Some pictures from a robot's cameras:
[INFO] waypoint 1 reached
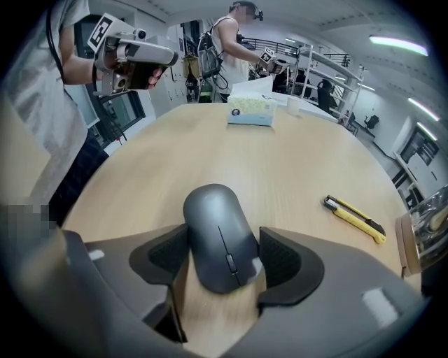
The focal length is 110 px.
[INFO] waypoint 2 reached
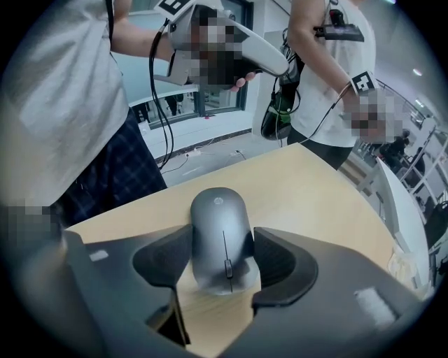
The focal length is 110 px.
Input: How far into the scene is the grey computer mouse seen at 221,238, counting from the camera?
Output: about 84 mm
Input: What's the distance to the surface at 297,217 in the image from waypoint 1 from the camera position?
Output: about 115 mm
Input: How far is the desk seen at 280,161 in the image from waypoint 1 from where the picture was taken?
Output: about 185 mm
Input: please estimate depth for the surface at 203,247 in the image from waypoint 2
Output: about 81 mm
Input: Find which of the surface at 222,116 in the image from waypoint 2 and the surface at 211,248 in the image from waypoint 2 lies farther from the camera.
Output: the surface at 222,116 in the image from waypoint 2
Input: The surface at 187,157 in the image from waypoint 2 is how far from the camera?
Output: about 1454 mm
